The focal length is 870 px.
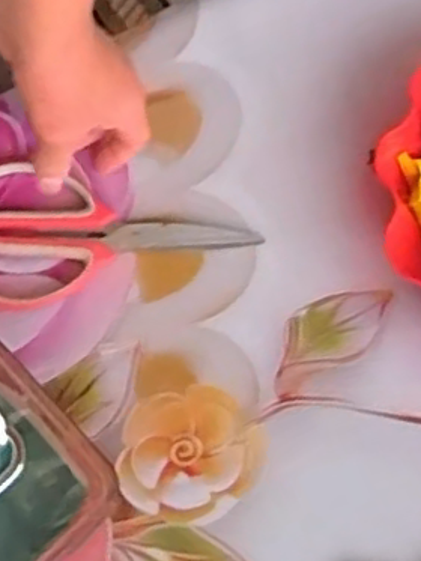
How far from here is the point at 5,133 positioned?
1.794 feet

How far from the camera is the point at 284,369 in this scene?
1.721 ft

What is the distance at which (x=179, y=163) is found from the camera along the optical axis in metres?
0.559

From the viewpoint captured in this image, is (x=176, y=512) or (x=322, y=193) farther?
(x=322, y=193)

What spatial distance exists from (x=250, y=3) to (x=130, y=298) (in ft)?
0.738

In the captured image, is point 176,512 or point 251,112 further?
point 251,112

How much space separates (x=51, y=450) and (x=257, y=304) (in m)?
0.173

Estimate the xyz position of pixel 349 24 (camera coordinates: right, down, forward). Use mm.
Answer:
(94, -175, 597)

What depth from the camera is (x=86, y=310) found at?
520mm

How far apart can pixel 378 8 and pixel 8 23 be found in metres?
0.293

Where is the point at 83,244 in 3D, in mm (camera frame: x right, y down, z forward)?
(-78, -22, 527)

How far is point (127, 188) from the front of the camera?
0.548 metres

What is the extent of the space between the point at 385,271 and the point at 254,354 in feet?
0.312

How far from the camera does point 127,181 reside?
55.0 centimetres

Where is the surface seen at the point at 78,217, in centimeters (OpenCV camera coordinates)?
(-8.2, -3.9, 53.1)

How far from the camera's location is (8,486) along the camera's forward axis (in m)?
0.409

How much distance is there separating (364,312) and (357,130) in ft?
0.411

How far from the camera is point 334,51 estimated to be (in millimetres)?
590

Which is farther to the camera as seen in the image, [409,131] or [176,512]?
[409,131]

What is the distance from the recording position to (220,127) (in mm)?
568
